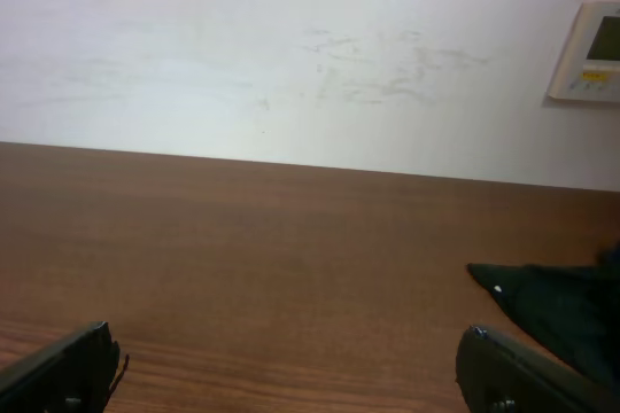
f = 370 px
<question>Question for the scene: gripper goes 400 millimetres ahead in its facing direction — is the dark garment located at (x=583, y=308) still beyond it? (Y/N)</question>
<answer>N</answer>
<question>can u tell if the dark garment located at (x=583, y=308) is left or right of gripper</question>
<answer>right</answer>
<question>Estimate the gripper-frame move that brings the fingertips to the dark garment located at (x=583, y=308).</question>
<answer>279 millimetres to the right, then 161 millimetres down, then 206 millimetres forward</answer>
